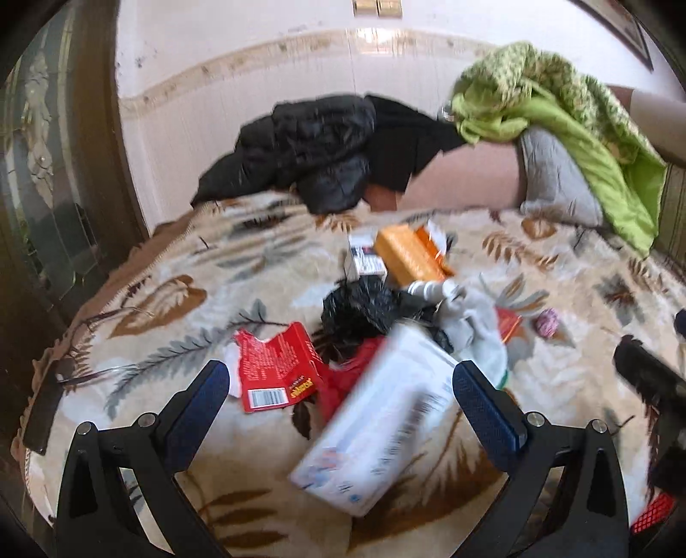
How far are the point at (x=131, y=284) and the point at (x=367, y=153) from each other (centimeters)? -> 59.7
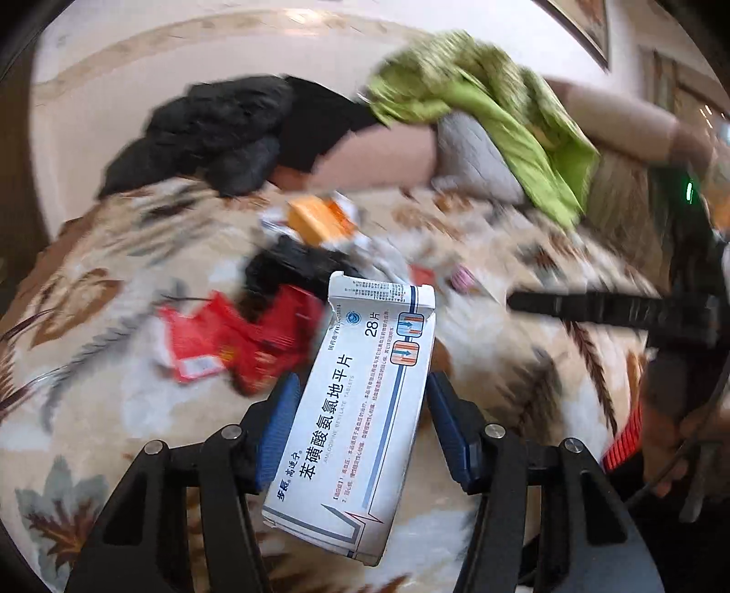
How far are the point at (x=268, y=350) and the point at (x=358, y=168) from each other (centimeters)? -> 60.7
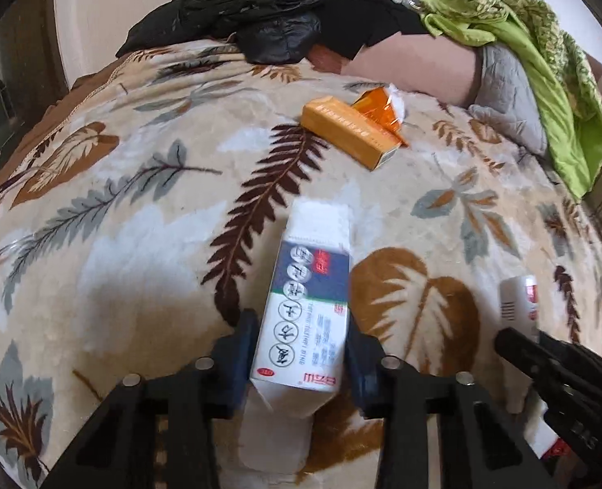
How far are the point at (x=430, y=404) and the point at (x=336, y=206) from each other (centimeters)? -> 11.5
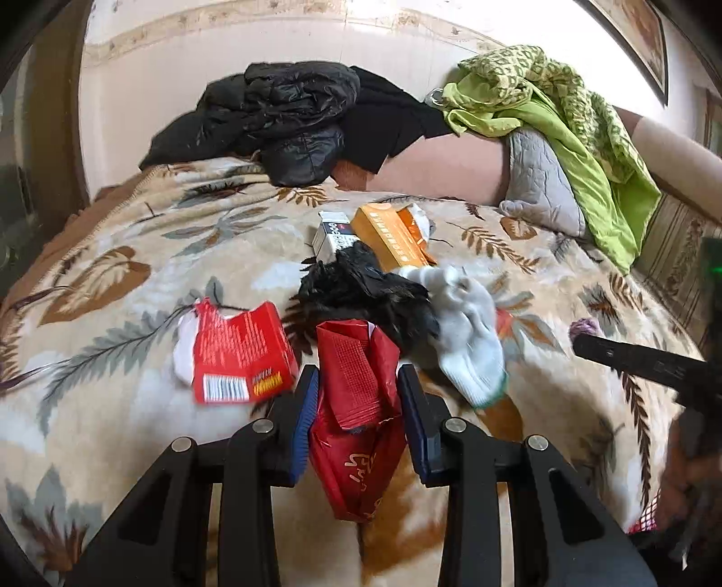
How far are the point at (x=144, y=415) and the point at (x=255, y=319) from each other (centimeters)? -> 11.3
